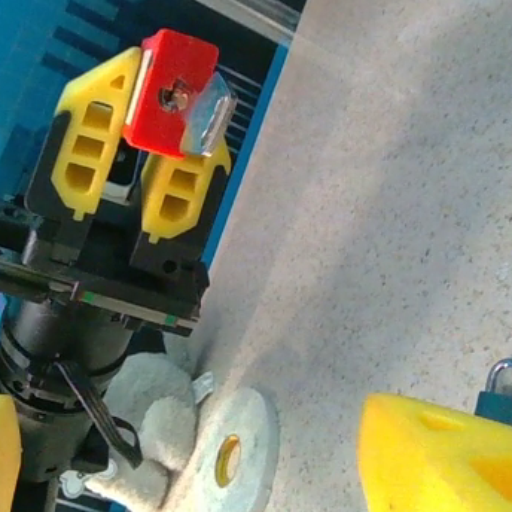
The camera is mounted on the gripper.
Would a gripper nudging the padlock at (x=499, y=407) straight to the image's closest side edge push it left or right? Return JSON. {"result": "right"}
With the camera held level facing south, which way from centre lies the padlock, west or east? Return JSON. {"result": "west"}
